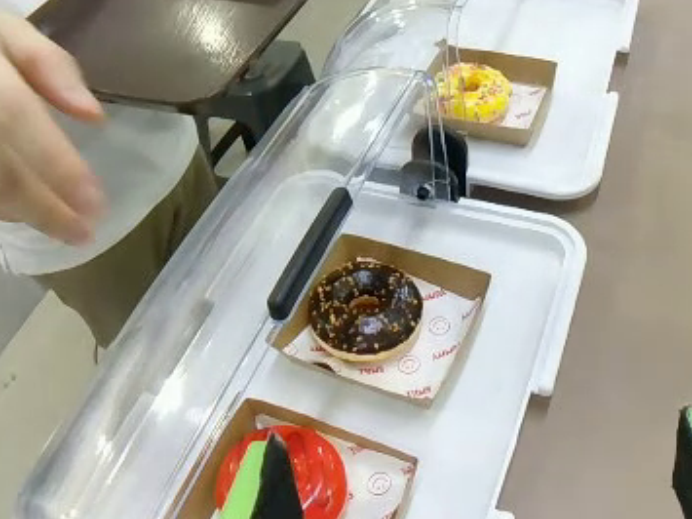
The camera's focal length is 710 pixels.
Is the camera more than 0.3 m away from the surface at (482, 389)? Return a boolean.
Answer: true
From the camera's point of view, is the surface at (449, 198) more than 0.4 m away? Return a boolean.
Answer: true
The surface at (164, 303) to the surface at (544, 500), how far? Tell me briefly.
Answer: About 0.295 m apart.
